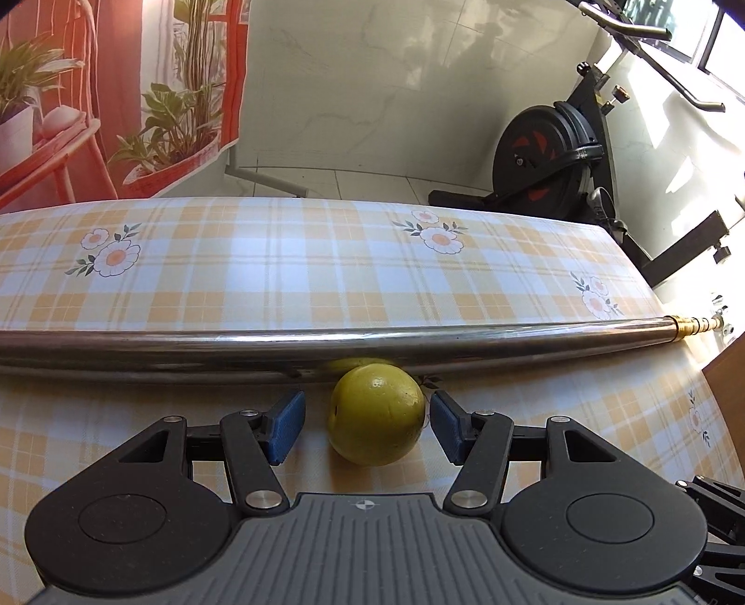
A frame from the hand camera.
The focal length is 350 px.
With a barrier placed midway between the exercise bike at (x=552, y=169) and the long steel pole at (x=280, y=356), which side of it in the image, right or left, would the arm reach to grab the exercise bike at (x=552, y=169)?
right
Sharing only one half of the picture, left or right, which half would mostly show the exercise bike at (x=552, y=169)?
right
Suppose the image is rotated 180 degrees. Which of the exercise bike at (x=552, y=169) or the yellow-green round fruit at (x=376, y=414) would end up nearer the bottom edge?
the exercise bike
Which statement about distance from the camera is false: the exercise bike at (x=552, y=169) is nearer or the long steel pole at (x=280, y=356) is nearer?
the exercise bike is nearer
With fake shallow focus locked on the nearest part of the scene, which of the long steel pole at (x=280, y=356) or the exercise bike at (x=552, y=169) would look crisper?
the long steel pole
